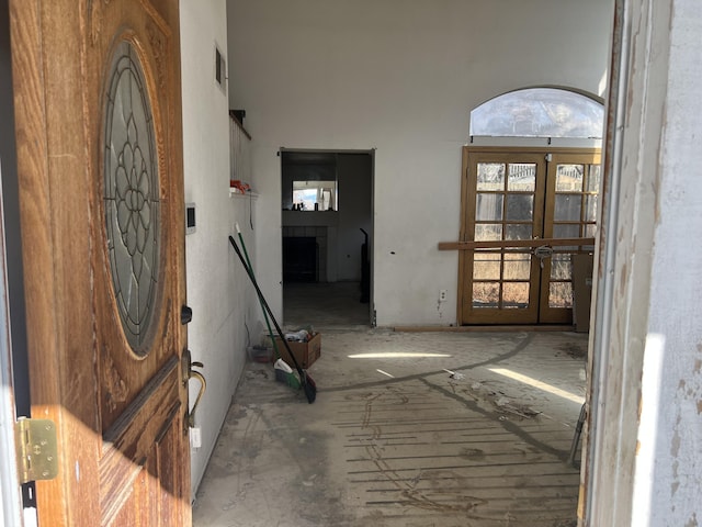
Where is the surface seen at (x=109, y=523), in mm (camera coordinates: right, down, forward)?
(-473, 507, 898)

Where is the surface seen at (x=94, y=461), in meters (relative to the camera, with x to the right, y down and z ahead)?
(-0.46, 0.36, 0.83)

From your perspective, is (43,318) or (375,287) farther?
(375,287)

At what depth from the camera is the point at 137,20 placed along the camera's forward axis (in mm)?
1059

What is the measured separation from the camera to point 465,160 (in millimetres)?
5312

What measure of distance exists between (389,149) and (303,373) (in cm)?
291

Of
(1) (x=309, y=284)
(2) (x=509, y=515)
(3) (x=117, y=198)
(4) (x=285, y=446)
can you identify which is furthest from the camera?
(1) (x=309, y=284)

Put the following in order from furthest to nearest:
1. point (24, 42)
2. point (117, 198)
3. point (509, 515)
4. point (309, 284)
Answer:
1. point (309, 284)
2. point (509, 515)
3. point (117, 198)
4. point (24, 42)

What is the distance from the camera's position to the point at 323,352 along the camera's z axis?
178 inches

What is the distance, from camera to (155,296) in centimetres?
122

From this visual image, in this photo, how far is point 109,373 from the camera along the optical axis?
2.93 feet

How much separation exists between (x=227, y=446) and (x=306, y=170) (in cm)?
809

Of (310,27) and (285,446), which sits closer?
(285,446)

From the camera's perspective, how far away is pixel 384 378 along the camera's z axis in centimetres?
387

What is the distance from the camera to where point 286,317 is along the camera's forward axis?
6.03 m

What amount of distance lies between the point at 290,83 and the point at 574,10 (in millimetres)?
3340

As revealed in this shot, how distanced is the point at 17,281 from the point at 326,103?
4.75m

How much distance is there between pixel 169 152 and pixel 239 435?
2.04m

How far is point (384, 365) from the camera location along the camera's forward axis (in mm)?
4211

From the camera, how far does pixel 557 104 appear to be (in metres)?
5.40

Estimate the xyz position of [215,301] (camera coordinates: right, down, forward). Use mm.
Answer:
(-777, 217, 2635)

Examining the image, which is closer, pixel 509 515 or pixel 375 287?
pixel 509 515

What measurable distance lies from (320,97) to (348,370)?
3017 millimetres
